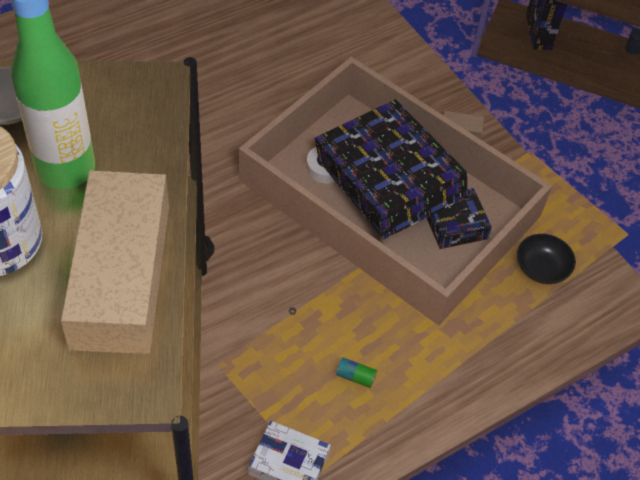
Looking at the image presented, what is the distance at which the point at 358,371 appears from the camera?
1.40 m

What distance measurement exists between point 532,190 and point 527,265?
0.369 feet

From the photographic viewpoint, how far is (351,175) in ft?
4.96

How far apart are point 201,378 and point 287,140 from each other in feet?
1.39

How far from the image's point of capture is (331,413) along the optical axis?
139.2 centimetres

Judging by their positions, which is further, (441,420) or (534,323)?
(534,323)

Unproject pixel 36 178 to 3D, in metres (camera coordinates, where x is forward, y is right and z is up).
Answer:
(1.061, -0.284, 0.062)

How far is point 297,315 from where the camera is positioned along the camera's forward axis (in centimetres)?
147.5

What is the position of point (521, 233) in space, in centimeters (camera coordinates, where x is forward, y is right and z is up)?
(156.2, 29.7, 1.0)

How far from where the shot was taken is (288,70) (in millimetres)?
1748

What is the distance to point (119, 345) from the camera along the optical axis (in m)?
0.94

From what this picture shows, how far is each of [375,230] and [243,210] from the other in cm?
19.8

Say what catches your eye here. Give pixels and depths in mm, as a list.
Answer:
- bottle [50, 99]: 952 mm
- box [391, 168]: 1509 mm

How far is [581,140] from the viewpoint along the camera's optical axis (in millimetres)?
2886

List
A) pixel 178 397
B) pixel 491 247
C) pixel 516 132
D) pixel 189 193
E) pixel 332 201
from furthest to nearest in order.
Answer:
pixel 516 132 → pixel 332 201 → pixel 491 247 → pixel 189 193 → pixel 178 397

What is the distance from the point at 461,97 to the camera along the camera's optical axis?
1.74 metres

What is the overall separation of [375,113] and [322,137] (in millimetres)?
90

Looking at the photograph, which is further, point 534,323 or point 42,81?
point 534,323
